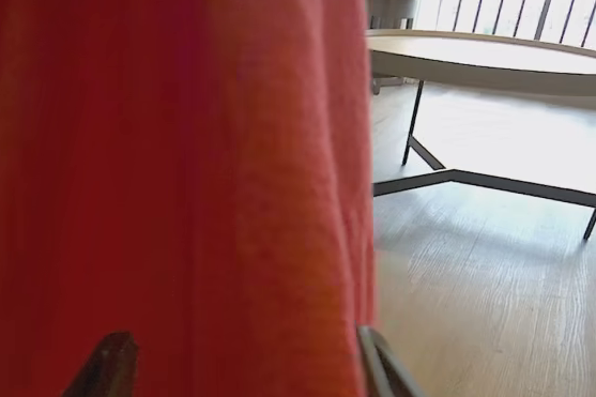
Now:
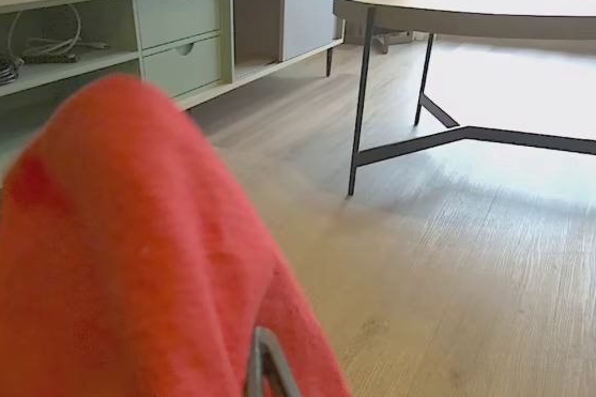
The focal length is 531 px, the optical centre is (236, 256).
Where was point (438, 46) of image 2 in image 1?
[427, 91]
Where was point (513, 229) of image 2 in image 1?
[493, 270]
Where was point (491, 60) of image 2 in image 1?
[477, 106]
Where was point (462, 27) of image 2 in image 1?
[451, 76]
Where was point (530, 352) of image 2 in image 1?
[506, 391]
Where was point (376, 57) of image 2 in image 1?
[367, 96]
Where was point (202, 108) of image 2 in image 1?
hidden
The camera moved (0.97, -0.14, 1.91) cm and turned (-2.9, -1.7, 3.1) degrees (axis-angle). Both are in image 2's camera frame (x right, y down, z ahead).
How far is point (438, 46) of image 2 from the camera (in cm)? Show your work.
Match in image 1: (427, 91)
Lens distortion: small
Without the rotation = (427, 91) rotated by (2.9, 1.7, -3.1) degrees = (438, 48)
Shift in y = 48 - 46 = 2 px, too small to triangulate
Estimated depth ~ 302.3 cm
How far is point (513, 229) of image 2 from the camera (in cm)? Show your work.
Match in image 1: (493, 270)
Lens distortion: small
Without the rotation = (493, 270) rotated by (2.9, 1.7, -3.1) degrees = (513, 229)
Shift in x = 513 - 513 = 0 px, too small to triangulate
Estimated depth ~ 125.6 cm
